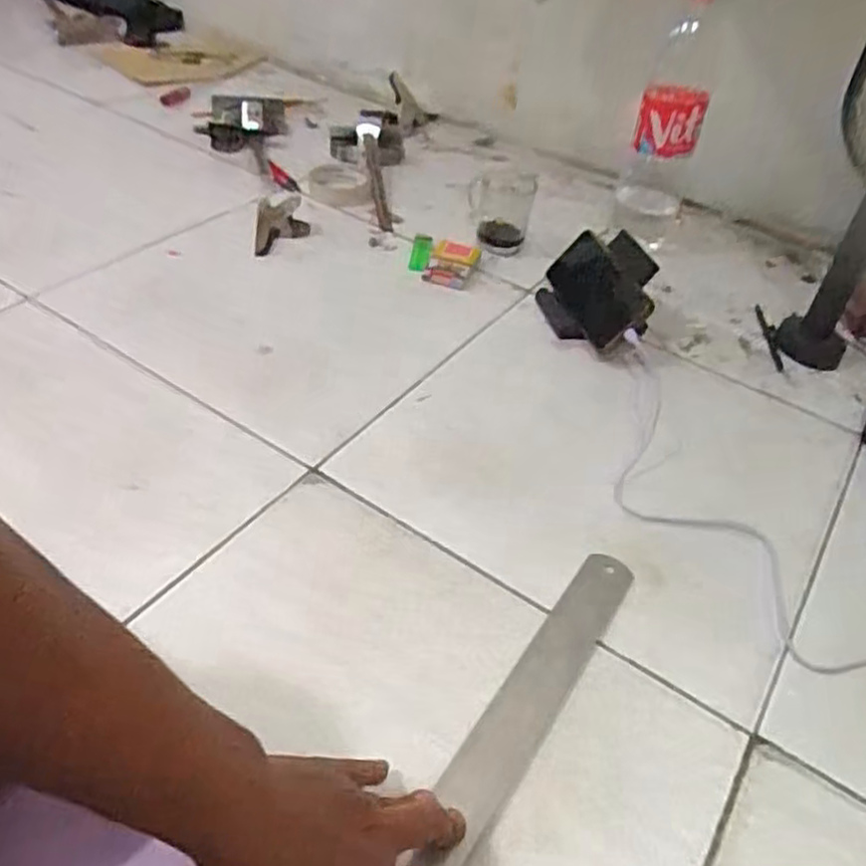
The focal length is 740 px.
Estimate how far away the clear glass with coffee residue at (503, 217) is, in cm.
96.5
